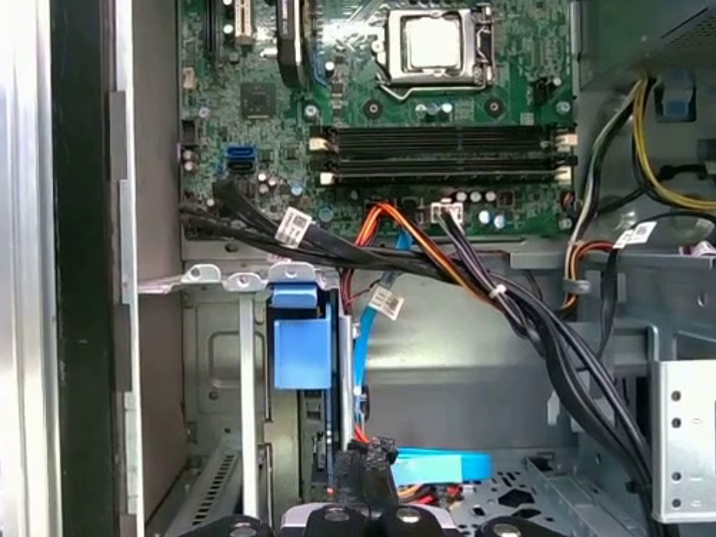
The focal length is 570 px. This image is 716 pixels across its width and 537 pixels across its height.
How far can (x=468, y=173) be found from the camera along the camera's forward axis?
13.22 inches

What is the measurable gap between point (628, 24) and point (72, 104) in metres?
0.284

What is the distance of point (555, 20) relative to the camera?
1.170ft

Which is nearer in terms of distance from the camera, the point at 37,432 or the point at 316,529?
the point at 316,529

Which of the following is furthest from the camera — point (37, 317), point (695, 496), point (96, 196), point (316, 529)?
point (37, 317)

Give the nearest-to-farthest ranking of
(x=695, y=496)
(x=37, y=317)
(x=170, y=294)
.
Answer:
1. (x=695, y=496)
2. (x=170, y=294)
3. (x=37, y=317)

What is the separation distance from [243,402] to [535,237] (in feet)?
0.762

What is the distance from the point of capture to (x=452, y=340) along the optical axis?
37.9 centimetres

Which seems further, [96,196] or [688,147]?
[688,147]

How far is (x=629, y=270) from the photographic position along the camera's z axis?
0.300 metres

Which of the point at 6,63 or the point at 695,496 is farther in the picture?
the point at 6,63

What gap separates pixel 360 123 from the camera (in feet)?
1.152

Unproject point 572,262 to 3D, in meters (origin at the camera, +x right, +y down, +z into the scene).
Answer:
(0.127, -0.004, 0.341)

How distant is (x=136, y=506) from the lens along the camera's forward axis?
7.95 inches

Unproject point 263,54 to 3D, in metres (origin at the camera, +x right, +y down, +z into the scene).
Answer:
(-0.059, -0.133, 0.346)

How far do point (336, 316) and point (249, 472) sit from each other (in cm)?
6.9

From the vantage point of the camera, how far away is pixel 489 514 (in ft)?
1.029

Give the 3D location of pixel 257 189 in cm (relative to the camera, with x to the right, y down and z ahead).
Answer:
(-6.2, -4.9, 34.7)

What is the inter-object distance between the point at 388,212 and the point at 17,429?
28.4 cm

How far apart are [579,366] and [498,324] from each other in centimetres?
9.4

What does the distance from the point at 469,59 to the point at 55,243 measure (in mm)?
265

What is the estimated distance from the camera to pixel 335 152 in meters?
0.341

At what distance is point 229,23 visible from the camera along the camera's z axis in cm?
34.1
